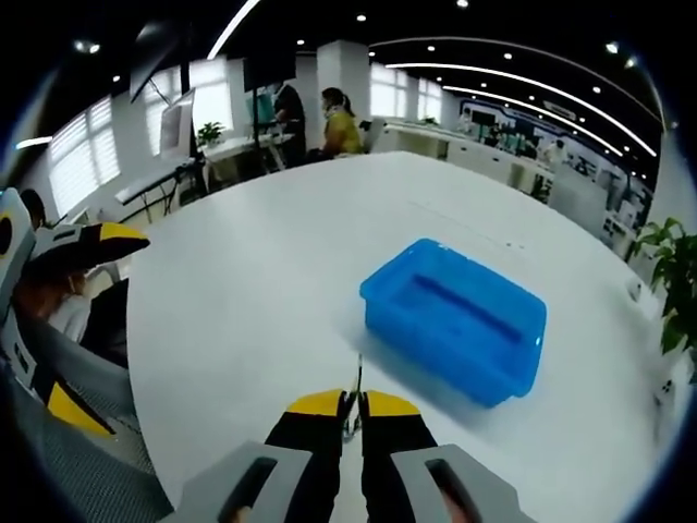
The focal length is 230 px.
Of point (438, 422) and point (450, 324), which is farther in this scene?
point (450, 324)

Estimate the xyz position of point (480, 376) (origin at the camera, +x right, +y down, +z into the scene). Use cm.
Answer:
(10.1, 7.7, 14.7)

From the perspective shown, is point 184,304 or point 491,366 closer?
point 491,366

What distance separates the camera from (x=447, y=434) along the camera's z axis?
144mm

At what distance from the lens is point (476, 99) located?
11.984 feet

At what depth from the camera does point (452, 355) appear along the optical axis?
0.521ft

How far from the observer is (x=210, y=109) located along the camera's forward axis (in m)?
2.608

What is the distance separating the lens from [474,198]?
0.537 m

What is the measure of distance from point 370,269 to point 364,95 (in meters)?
4.328

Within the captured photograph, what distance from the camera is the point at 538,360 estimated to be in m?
0.134

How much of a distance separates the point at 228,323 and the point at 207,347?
0.037 meters

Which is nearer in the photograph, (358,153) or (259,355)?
(259,355)

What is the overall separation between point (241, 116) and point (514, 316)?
15.369ft

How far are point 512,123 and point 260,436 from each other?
5652mm

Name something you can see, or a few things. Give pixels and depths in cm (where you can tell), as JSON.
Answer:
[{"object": "thin silver metal tweezers", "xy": [359, 377]}, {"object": "blue rectangular plastic container", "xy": [453, 316], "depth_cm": 23.6}]

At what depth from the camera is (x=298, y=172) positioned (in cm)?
65.6

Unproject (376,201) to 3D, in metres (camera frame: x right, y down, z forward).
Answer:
(0.053, -0.166, 0.476)

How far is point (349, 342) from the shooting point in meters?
0.216
